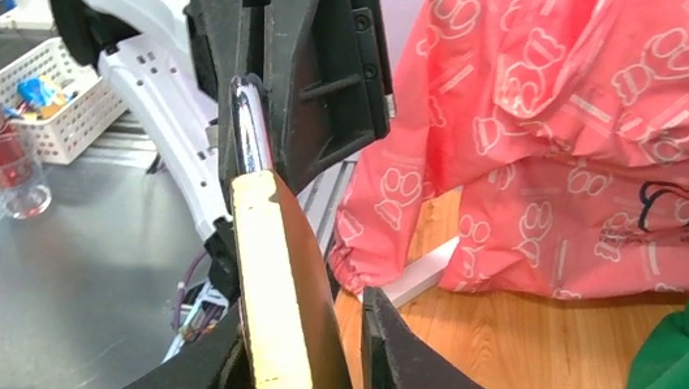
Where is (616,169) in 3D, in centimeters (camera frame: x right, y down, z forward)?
(23.5, -2.1, 48.4)

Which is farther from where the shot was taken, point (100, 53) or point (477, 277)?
point (477, 277)

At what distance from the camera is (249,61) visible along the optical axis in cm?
17.7

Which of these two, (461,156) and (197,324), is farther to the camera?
(197,324)

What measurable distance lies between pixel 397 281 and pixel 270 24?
0.470 meters

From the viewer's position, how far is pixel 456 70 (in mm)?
464

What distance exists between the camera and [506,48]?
1.424ft

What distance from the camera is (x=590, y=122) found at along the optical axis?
44.3 cm

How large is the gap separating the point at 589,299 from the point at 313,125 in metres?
0.527

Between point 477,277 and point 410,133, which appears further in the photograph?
point 477,277

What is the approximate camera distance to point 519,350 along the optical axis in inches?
22.22

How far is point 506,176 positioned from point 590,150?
8.3 cm

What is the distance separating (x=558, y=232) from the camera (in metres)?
0.551

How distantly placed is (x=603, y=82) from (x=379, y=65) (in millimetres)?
290

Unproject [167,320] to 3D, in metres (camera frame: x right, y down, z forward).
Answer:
(-0.197, 0.141, 0.615)

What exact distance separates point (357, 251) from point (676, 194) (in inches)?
12.33

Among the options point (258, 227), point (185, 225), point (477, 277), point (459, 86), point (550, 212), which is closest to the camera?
point (258, 227)

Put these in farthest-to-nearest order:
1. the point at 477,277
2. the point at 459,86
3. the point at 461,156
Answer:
the point at 477,277 > the point at 461,156 > the point at 459,86

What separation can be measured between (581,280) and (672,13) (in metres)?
0.283

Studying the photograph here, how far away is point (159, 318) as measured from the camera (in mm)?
618

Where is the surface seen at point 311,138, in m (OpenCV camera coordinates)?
(-0.011, -0.018, 0.184)

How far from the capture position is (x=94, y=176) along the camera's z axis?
84.4cm

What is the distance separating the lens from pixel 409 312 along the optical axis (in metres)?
0.611
